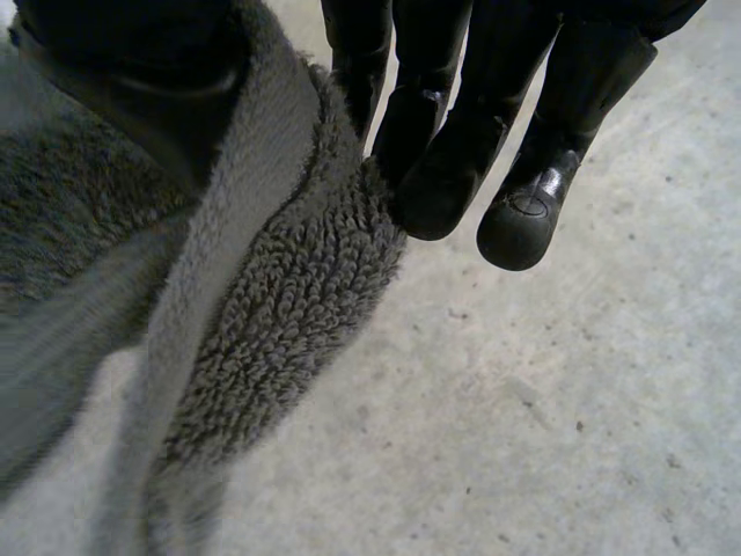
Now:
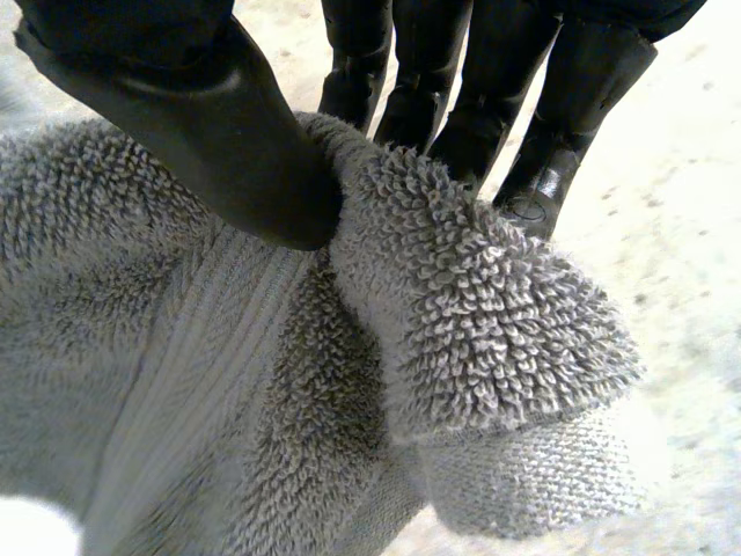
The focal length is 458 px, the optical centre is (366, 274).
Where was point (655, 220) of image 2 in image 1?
[591, 352]
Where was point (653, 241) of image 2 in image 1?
[589, 371]
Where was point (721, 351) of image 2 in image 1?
[653, 479]
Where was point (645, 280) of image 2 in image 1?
[583, 408]
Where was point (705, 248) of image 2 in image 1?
[635, 380]
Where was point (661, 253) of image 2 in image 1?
[597, 382]
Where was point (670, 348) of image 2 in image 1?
[607, 475]
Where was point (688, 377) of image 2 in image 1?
[623, 505]
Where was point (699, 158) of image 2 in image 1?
[627, 298]
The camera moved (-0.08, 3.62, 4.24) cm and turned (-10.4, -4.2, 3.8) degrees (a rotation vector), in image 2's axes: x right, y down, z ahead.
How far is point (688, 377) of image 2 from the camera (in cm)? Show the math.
Same point in image 1: (623, 505)
Lens distortion: small
Corrected for the turn = (623, 505) rotated by (10.4, 4.2, -3.8) degrees = (661, 399)
Parallax in x = 661 − 688 = -27 px
Pixels from centre = 661 − 366 = 295 px
Depth = (focal length × move right − pixels from centre × move ahead) / parallax = (458 × (-0.08) − 295 × 4.24) / (-27) = (-36.64 − 1250.8) / (-27) = -1287.44 / (-27) = 47.7 cm
